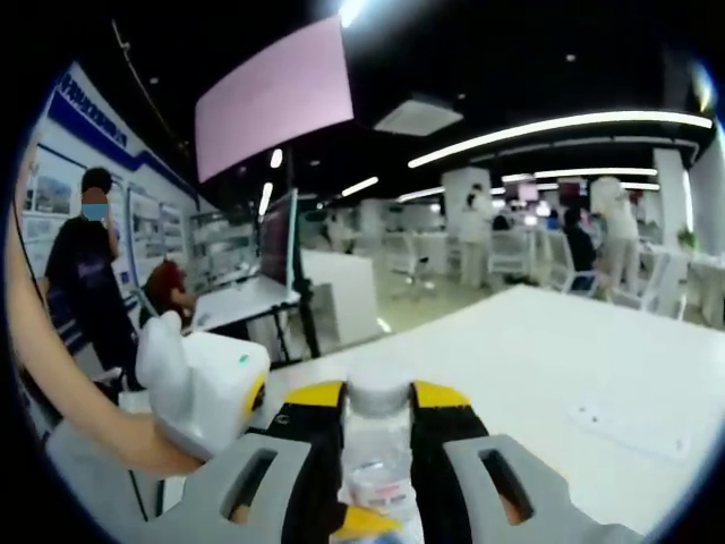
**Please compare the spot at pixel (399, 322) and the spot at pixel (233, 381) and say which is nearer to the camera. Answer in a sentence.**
That would be the spot at pixel (233, 381).

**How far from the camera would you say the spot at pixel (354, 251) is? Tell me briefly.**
Maybe 5.15m.

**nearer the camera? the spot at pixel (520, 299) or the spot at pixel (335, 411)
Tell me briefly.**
Closer: the spot at pixel (335, 411)

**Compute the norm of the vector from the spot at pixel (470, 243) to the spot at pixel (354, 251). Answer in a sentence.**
The distance is about 2.68m.

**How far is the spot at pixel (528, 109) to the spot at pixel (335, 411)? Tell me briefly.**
About 4.19m.

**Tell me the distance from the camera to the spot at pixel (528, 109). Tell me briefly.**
2.40m or so.

